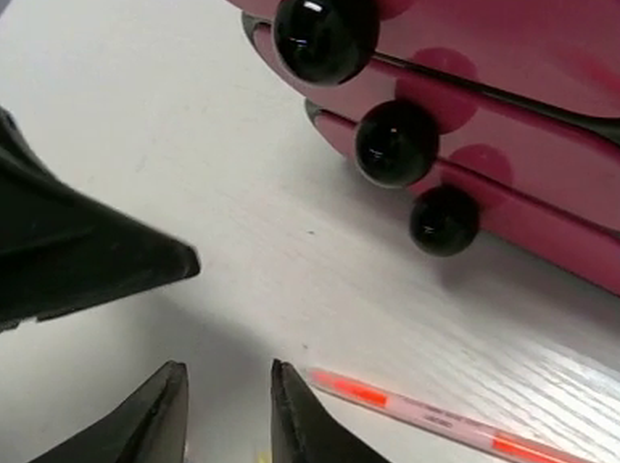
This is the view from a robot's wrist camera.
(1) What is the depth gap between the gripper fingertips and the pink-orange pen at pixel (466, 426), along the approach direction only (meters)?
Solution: 0.047 m
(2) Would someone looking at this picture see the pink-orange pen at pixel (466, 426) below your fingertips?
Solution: yes
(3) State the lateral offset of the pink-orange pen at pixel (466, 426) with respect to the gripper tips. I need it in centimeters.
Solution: right 9.5 cm
